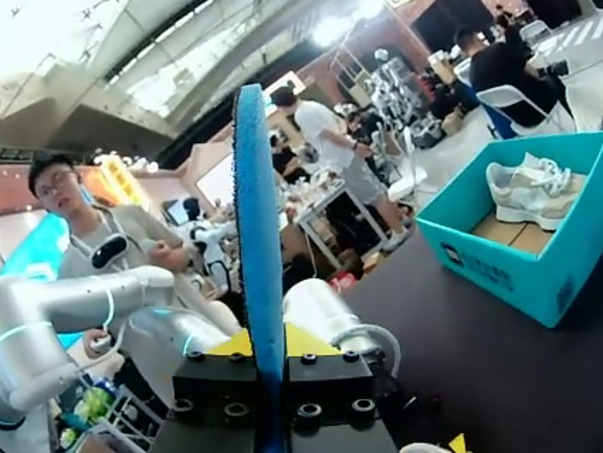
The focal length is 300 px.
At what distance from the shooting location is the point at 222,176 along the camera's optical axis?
6887mm

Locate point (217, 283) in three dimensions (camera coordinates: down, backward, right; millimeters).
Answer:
(654, -3272, -945)

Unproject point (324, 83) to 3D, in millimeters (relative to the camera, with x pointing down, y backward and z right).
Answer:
(-3252, -6256, 569)

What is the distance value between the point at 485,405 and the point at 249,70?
7490mm

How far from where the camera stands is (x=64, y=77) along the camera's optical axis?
135.18 inches

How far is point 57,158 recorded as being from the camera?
0.801 meters

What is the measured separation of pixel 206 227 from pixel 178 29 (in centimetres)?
462.2

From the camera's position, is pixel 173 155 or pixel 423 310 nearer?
pixel 423 310

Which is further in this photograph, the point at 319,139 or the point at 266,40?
the point at 266,40

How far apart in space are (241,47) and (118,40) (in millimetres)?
2682

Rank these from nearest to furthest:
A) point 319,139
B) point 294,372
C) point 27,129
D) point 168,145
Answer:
point 294,372
point 319,139
point 27,129
point 168,145

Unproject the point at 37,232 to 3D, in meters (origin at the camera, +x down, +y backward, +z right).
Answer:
(0.051, -1.182, -1.460)

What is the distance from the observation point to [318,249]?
9.404 feet

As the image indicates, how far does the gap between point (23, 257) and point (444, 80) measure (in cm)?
567.1

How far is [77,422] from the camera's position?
1206 mm

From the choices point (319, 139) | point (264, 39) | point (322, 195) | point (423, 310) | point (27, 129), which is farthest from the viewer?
point (264, 39)

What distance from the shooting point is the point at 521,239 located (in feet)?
1.590

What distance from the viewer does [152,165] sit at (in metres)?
6.564

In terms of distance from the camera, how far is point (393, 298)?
27.05 inches

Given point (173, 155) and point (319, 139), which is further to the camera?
point (173, 155)

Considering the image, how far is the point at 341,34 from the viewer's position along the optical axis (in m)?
5.615

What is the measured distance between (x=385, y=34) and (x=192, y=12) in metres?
4.011

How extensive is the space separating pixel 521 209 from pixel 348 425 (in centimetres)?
62.0
